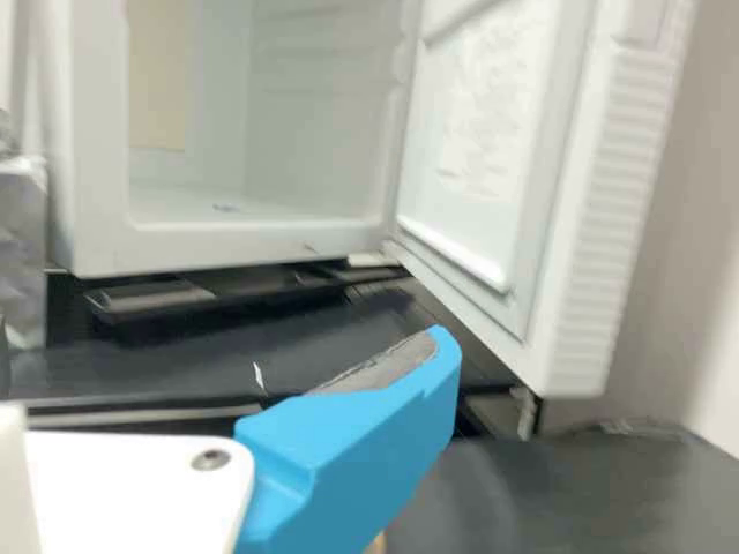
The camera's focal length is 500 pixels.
distance from camera to the spot at (139,185)?
Answer:
56.2 centimetres
Give me the depth of the spot at (475,112).
Answer:
35.5 centimetres
Looking from the camera, how much further away is the spot at (462,23) than the spot at (136,368)?
Answer:
7.3 centimetres
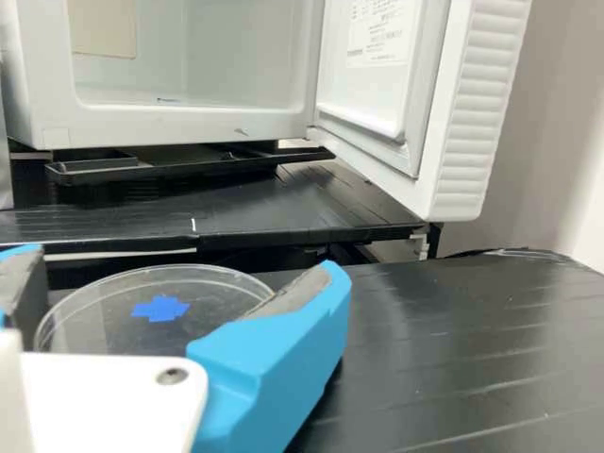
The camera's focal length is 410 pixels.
distance from camera to the spot at (521,188)?
Answer:
34.2 centimetres
Give me the depth of the spot at (426,41).
Answer:
23.5 centimetres
Looking from the camera, how much further away is the spot at (61,159) than the spot at (423,75)?
Answer:
11.3 centimetres
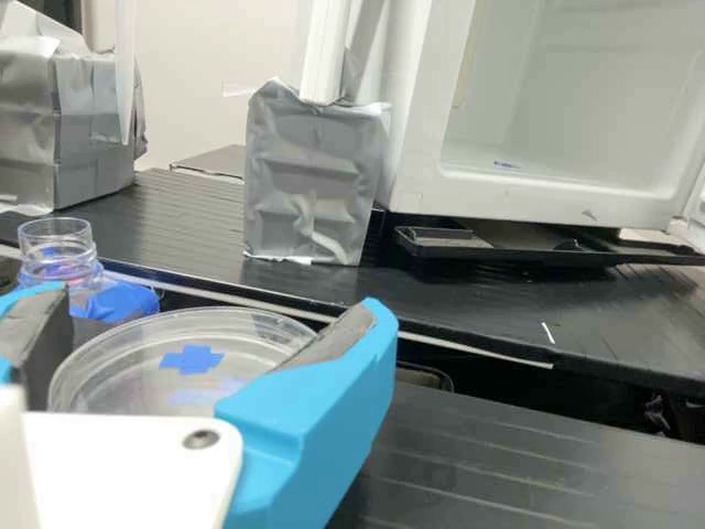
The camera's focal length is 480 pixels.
distance from camera to the spot at (594,143)?
Answer:
54.1 centimetres
Give me the depth of the spot at (365,285).
Answer:
33.3 centimetres
Looking from the camera, how much further away is the spot at (496,88) than the spot at (474,274)?
Answer:
25.9 centimetres
